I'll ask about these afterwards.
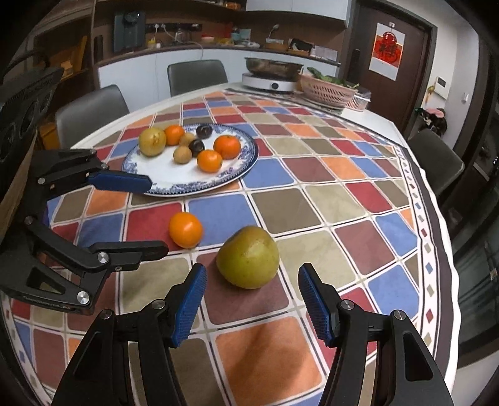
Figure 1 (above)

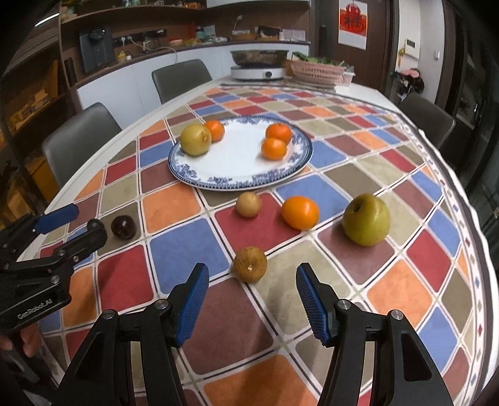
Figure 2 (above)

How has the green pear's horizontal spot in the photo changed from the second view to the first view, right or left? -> Left.
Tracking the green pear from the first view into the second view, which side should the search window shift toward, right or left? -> Right.
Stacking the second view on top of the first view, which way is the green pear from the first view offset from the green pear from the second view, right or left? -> Left.
